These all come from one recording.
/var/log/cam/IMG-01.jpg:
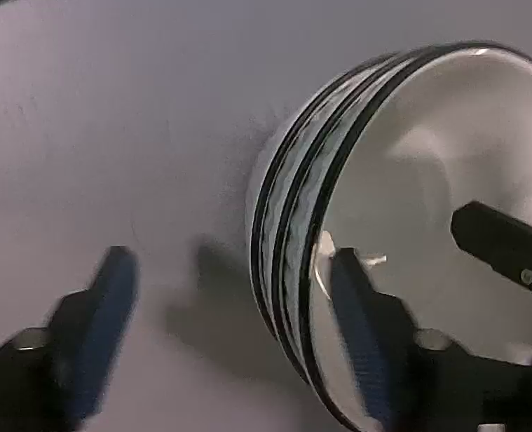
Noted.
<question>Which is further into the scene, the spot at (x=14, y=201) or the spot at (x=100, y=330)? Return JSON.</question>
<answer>{"answer": "spot at (x=14, y=201)"}</answer>
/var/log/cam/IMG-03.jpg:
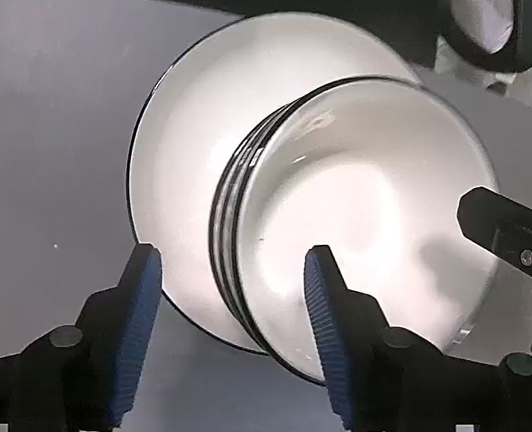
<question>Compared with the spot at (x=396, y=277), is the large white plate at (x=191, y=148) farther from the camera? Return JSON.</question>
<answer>{"answer": true}</answer>
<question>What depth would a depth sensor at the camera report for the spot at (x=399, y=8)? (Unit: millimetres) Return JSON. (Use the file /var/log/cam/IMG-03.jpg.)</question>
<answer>{"answer_mm": 512}</answer>
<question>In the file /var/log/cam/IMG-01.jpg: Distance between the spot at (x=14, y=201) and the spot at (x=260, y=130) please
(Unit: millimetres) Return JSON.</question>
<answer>{"answer_mm": 104}</answer>
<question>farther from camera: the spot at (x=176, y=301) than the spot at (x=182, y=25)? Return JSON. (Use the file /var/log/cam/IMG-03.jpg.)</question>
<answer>{"answer": false}</answer>
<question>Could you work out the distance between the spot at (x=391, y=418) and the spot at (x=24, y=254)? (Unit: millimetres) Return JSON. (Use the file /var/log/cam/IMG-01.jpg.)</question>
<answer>{"answer_mm": 148}</answer>
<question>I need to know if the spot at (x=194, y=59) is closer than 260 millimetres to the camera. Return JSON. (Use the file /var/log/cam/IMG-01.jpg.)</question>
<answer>{"answer": true}</answer>
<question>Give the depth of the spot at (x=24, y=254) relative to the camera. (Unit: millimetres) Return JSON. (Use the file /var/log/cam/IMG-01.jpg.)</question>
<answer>{"answer_mm": 156}</answer>
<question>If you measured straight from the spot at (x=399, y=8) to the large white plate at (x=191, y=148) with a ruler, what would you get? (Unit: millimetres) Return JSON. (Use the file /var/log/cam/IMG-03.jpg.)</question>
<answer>{"answer_mm": 450}</answer>
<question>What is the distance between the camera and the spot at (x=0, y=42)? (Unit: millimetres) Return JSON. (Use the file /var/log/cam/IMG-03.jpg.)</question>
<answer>{"answer_mm": 201}</answer>
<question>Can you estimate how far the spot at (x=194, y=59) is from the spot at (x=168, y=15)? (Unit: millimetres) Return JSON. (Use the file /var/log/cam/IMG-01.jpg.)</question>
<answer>{"answer_mm": 21}</answer>
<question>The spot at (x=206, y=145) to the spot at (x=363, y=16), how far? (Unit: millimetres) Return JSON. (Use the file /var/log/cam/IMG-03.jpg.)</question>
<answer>{"answer_mm": 401}</answer>
